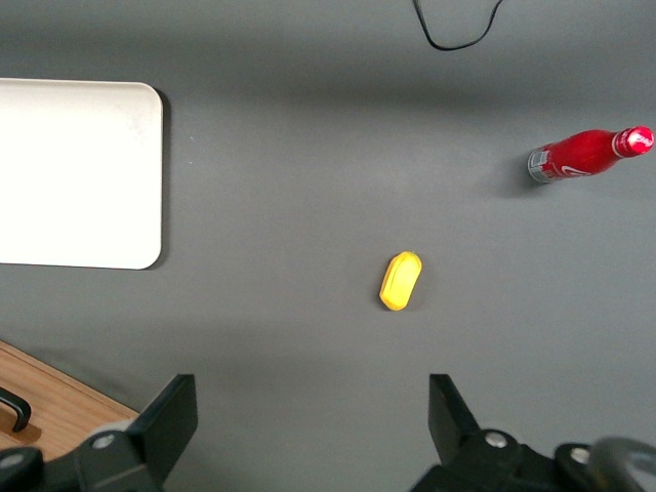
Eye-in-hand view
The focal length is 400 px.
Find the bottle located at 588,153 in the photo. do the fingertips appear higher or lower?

lower

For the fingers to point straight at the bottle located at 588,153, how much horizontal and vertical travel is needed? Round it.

right by 29 centimetres / up by 12 centimetres

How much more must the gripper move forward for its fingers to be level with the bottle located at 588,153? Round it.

29 centimetres

